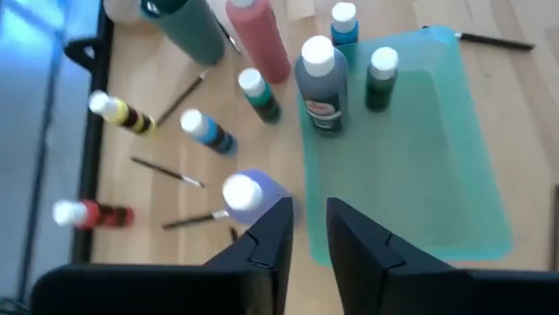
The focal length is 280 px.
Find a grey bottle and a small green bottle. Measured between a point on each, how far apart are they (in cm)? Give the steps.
Grey bottle: at (320, 66), depth ≈ 24.2 cm
Small green bottle: at (383, 66), depth ≈ 29.0 cm
Offset in the image plane ≈ 7.2 cm
Depth offset = 29.0 − 24.2 = 4.8 cm
Total distance = √(offset in the image plane² + depth offset²) = √(7.2² + 4.8²) = 8.7 cm
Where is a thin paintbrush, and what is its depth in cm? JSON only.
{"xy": [142, 162], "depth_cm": 44.4}
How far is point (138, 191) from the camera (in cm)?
43.6
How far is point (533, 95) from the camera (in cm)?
34.2
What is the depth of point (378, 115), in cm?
38.0
